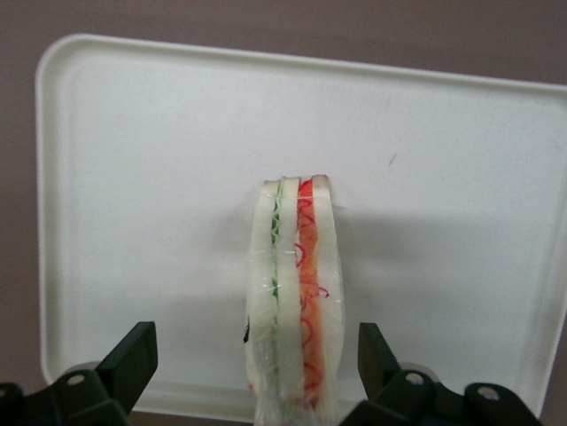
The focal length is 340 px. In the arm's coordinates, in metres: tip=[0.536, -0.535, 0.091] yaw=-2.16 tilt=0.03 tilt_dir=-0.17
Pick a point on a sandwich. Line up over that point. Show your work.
Sandwich: pixel (294, 294)
Where the gripper would land: (260, 326)
Error right in the picture ≈ 0.016 m
Error up in the picture ≈ 0.013 m
Picture right, in the arm's axes = (cos(yaw), sin(yaw)) = (cos(-2.16), sin(-2.16)) = (-0.556, -0.831)
Picture up, in the arm's axes = (-sin(yaw), cos(yaw)) = (0.831, -0.556)
Move = error right · picture right + error up · picture up = 0.016 · (-0.556, -0.831) + 0.013 · (0.831, -0.556) = (0.002, -0.021) m
Target = tip + move = (0.536, -0.535) + (0.002, -0.021) = (0.538, -0.556) m
Distance to move = √(0.002² + (-0.021)²) = 0.021 m
Lined up already (within 0.02 m)? 0.021 ≥ 0.02, so no
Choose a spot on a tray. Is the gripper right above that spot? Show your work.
Tray: pixel (134, 177)
Where the gripper would land: (260, 326)
Error right in the picture ≈ -0.094 m
Error up in the picture ≈ 0.069 m
Picture right, in the arm's axes = (cos(yaw), sin(yaw)) = (cos(-2.16), sin(-2.16)) = (-0.556, -0.831)
Picture up, in the arm's axes = (-sin(yaw), cos(yaw)) = (0.831, -0.556)
Move = error right · picture right + error up · picture up = -0.094 · (-0.556, -0.831) + 0.069 · (0.831, -0.556) = (0.110, 0.040) m
Target = tip + move = (0.536, -0.535) + (0.110, 0.040) = (0.646, -0.495) m
Distance to move = √(0.110² + 0.040²) = 0.117 m
Lined up (within 0.02 m)? 0.117 ≥ 0.02, so no
